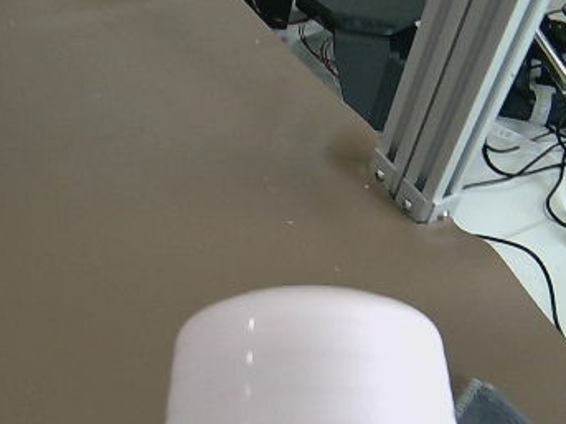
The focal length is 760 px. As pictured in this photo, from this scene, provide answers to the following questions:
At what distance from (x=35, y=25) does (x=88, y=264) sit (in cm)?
27.2

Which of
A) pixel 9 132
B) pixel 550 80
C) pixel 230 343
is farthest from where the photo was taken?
pixel 550 80

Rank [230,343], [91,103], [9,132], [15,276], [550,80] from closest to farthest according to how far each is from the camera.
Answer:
[230,343]
[15,276]
[9,132]
[91,103]
[550,80]

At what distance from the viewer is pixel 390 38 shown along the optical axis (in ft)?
2.303

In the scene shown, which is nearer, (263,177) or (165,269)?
(165,269)

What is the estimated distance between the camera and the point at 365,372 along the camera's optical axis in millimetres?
139

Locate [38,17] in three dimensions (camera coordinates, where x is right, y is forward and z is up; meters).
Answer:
(-0.214, 0.661, 0.171)

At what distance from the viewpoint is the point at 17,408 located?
1.348 ft

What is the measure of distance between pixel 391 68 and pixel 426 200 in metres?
0.206

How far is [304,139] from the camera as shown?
1.973 ft

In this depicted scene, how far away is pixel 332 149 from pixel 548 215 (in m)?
0.262

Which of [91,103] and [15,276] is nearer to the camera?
[15,276]

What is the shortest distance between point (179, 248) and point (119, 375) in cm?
10.3

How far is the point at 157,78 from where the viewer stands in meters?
0.627

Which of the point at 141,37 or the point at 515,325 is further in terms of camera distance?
the point at 141,37

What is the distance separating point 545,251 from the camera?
27.68 inches

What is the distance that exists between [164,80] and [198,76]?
30 mm

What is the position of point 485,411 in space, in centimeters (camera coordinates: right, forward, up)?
(11.6, 44.2, -11.5)

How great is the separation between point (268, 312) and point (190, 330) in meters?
0.018

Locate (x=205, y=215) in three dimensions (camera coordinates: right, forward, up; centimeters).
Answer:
(-5.4, 53.1, -0.2)

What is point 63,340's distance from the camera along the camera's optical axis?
444 mm

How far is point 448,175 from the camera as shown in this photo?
1.703 feet

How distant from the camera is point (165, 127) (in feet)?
1.927
